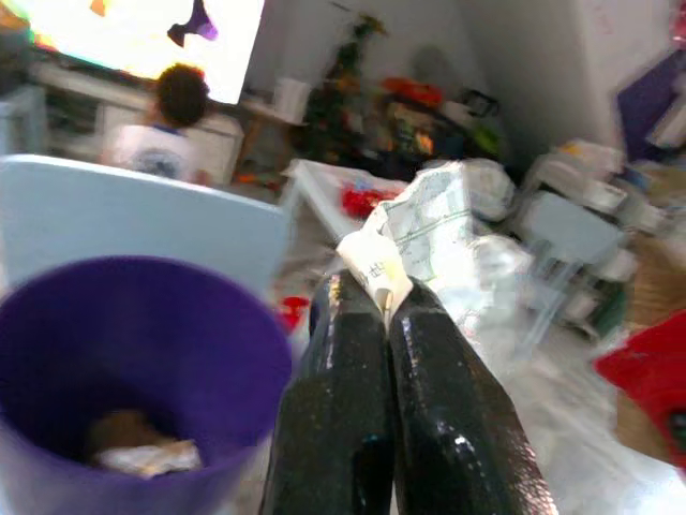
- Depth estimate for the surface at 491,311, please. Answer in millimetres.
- 120 millimetres.
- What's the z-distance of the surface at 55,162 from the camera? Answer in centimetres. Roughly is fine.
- 50 centimetres.
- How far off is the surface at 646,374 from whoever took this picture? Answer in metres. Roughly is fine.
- 0.15 metres.
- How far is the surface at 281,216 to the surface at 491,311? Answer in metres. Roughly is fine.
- 0.54 metres.
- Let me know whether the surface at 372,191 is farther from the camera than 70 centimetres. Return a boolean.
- True
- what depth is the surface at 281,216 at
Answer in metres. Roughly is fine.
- 0.64 metres.
